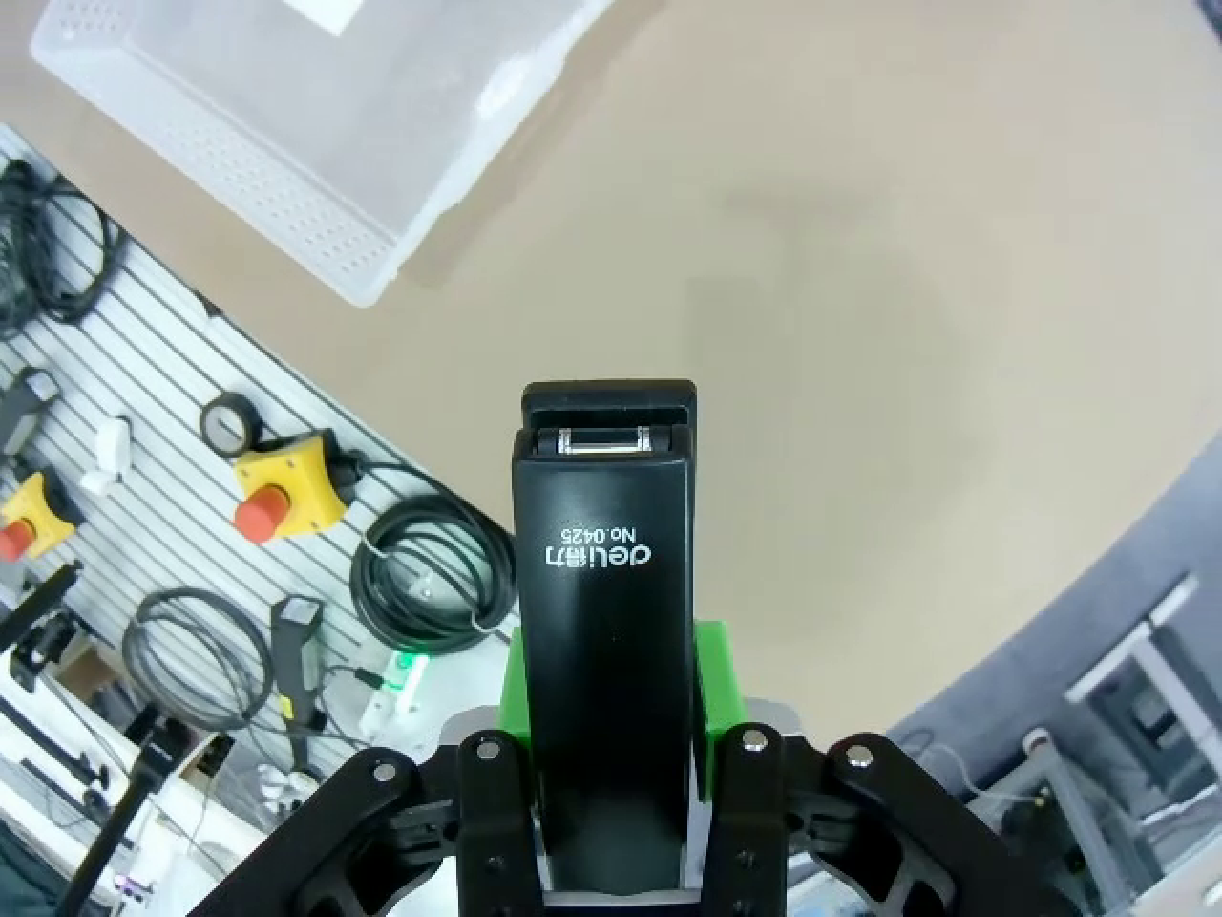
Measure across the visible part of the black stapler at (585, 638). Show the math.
Actual size ≈ 2.6 cm
Opposite edges: (524, 640), (696, 635)
Size in the image = √((696 − 524)² + (640 − 635)²) = 172 px
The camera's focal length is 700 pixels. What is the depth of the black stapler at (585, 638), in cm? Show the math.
Distance = focal length × actual size / size in the image = 700 × 2.6 / 172 = 10.6 cm
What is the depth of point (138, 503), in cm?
61.6
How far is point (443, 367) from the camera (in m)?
0.40
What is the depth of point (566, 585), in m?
0.10
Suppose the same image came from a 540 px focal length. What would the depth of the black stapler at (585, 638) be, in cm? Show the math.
Distance = focal length × actual size / size in the image = 540 × 2.6 / 172 = 8.2 cm
